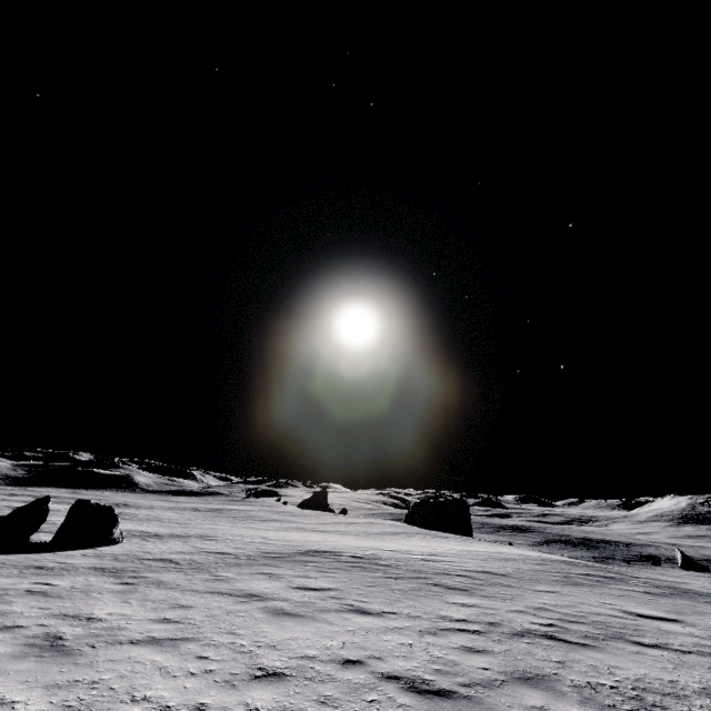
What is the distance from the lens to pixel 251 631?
21.7 feet

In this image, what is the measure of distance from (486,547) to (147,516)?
39.4 metres

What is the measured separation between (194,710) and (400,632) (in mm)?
4225

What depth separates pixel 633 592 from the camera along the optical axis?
1395 centimetres

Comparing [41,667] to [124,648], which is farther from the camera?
[124,648]

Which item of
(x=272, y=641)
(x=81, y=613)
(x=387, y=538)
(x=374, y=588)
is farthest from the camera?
(x=387, y=538)

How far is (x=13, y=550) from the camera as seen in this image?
1445 cm

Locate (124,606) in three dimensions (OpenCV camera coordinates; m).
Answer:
(-5.02, 5.46, 7.74)

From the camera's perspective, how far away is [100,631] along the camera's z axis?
20.3 ft

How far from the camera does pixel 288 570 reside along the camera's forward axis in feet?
43.0

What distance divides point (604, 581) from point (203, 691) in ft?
60.6

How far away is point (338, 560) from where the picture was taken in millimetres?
16172

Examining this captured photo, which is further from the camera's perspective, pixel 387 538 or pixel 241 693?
pixel 387 538

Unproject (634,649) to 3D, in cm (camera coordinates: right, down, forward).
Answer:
(563, 592, 716)

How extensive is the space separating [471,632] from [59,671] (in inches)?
272

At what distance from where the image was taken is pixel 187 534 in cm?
2742

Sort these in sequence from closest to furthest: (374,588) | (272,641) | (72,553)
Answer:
(272,641), (374,588), (72,553)

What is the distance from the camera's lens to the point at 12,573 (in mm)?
10102

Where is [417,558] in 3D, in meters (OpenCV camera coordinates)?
(3.20, 10.53, 18.47)

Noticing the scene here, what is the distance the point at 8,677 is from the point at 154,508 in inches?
2609

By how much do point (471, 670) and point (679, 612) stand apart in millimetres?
10607

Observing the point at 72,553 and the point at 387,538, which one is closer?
the point at 72,553

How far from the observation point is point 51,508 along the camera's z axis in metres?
44.1
